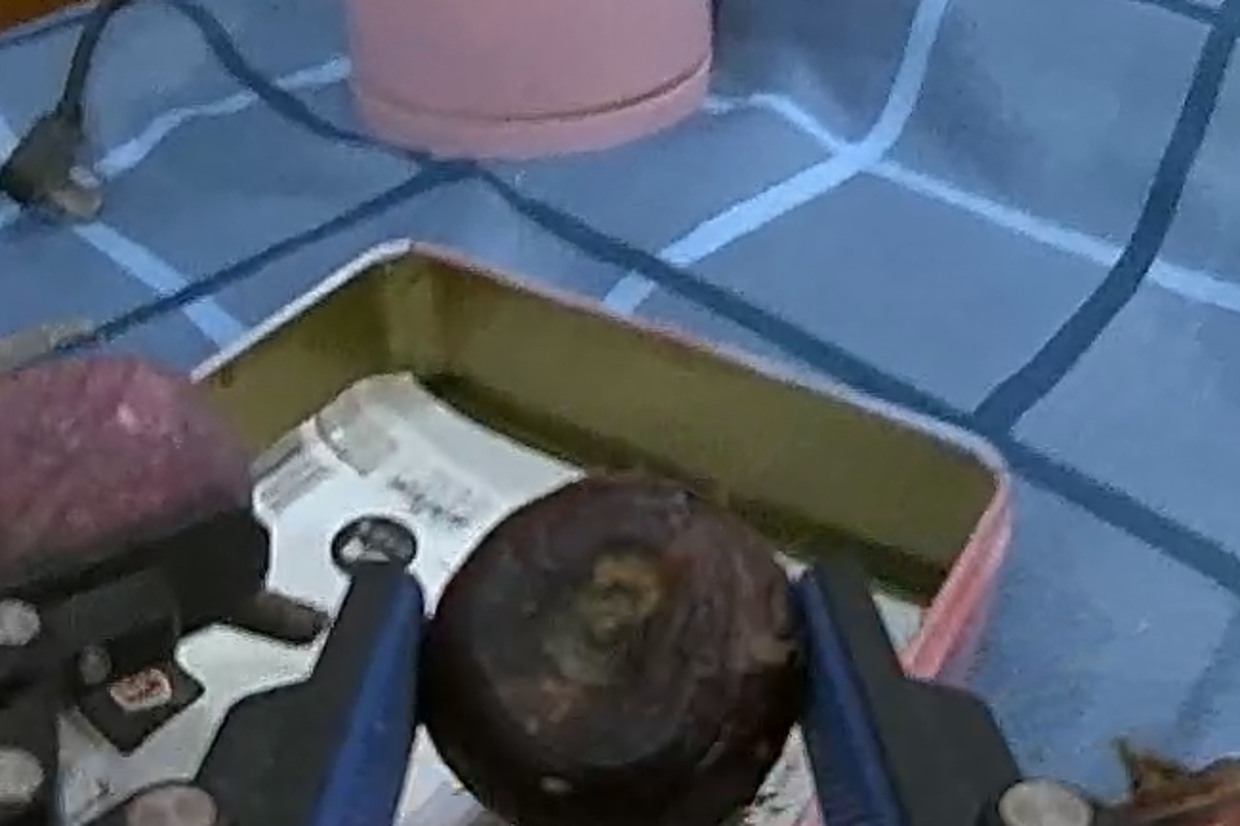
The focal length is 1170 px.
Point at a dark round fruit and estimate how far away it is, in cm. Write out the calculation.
Location: (607, 651)
Endpoints: (462, 568), (771, 765)
Apparent size = √((771 − 462)² + (765 − 568)²) = 366 px
True size ≈ 3.6 cm
Depth = focal length × true size / apparent size = 1170 × 3.6 / 366 = 11.5 cm
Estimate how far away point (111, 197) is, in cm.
38.5
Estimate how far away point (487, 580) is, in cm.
11.3
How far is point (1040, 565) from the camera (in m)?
0.23
